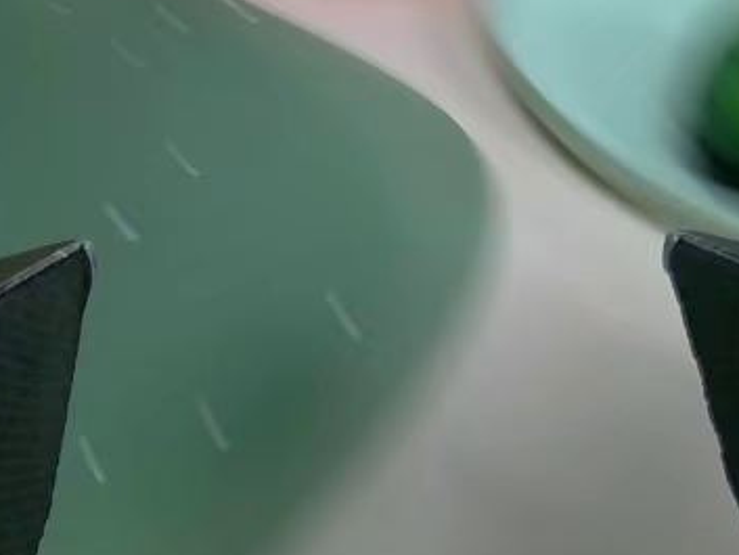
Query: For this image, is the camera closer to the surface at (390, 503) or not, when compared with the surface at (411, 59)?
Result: Yes.
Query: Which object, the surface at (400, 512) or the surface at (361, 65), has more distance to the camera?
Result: The surface at (361, 65).
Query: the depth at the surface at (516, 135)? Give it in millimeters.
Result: About 237 millimeters.
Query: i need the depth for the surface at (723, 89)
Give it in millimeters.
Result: About 207 millimeters.
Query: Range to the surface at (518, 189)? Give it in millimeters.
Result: About 224 millimeters.
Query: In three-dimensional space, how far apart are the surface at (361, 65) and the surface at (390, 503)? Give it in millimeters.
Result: About 138 millimeters.
